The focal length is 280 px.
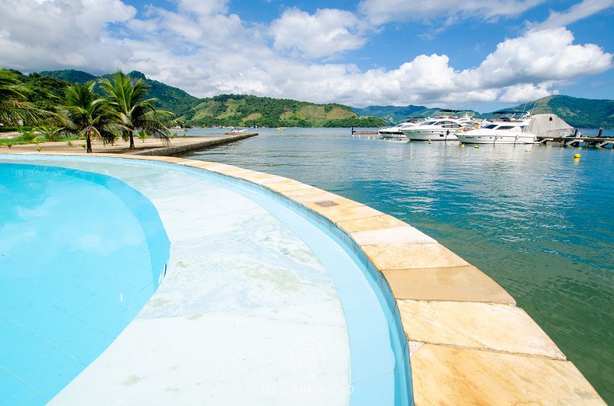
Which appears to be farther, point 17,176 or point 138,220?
point 17,176

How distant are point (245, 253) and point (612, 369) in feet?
12.0

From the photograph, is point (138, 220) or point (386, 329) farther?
point (138, 220)

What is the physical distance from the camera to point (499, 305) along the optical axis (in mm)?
2010

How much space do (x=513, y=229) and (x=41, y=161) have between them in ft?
57.2

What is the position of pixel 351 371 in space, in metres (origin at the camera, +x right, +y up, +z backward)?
(0.27, -1.05, -1.74)

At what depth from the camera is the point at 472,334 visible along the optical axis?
170 centimetres

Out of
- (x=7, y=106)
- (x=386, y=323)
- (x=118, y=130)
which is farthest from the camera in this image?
(x=118, y=130)

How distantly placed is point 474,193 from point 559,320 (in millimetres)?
7126

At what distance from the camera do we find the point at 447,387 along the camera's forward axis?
4.37 ft

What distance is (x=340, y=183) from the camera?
37.7 ft

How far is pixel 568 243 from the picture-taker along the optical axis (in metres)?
5.30

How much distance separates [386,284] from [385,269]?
158 millimetres

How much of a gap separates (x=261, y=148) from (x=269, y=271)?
2886 cm

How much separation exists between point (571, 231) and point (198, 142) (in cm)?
2712

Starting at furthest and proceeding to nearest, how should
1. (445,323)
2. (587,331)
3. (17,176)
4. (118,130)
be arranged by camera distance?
(118,130) > (17,176) > (587,331) > (445,323)

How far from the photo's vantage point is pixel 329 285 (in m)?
2.63

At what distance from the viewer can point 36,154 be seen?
13461 millimetres

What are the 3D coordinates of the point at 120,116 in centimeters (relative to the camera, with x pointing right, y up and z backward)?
(-1086, 506, -1620)

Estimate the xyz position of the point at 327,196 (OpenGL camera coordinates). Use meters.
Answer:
(0.38, 0.12, -5.09)

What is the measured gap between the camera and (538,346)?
1644mm

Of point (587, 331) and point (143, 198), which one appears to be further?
point (143, 198)

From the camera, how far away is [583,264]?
4.52 m
